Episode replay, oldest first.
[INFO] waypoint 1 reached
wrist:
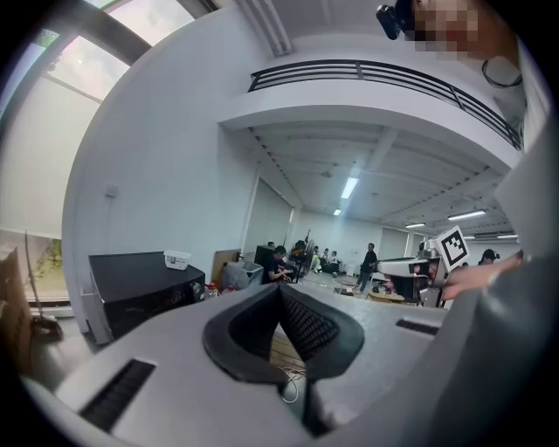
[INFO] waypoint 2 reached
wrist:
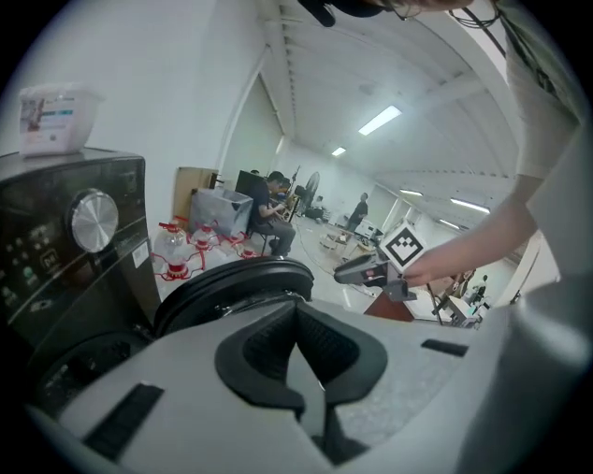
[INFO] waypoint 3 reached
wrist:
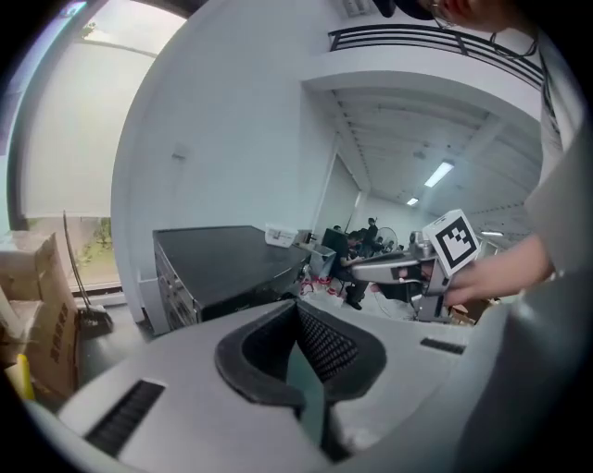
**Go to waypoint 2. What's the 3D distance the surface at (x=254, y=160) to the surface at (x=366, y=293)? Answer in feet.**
11.8 ft.

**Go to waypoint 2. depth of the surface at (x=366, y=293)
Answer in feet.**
7.3 ft.

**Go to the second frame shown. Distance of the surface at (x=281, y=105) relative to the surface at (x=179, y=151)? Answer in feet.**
9.6 ft.

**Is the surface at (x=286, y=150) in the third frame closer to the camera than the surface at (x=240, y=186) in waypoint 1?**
Yes.

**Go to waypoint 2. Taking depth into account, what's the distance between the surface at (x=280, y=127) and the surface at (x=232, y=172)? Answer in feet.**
9.1 ft.

